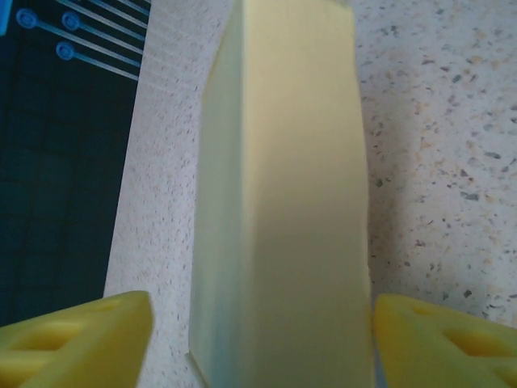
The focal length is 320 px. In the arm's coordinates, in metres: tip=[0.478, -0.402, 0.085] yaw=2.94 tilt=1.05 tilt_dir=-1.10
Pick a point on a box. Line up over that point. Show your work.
Box: pixel (283, 186)
Spot straight below the gripper: (262, 309)
Gap right in the image ≈ 0.013 m
Gap up in the image ≈ 0.034 m
Image right, in the arm's axes = (cos(yaw), sin(yaw)) = (cos(2.94), sin(2.94)) = (-0.980, 0.200)
Image up, in the arm's axes = (-sin(yaw), cos(yaw)) = (-0.200, -0.980)
Move = gap right × image right + gap up × image up = 0.013 × (-0.980, 0.200) + 0.034 × (-0.200, -0.980) = (-0.020, -0.031) m
Target = tip + move = (0.478, -0.402) + (-0.020, -0.031) = (0.458, -0.433) m
Length of the move = √((-0.020)² + (-0.031)²) = 0.037 m
Lined up before moving (within 0.02 m)? 0.037 ≥ 0.02, so no
